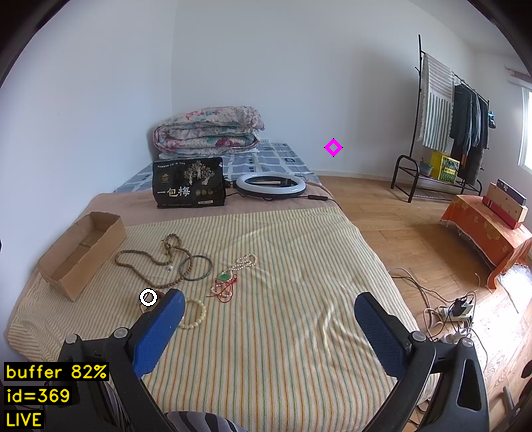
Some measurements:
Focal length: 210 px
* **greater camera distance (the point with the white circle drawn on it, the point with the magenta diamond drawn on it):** the point with the magenta diamond drawn on it
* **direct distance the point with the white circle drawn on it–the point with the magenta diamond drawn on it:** 1885 millimeters
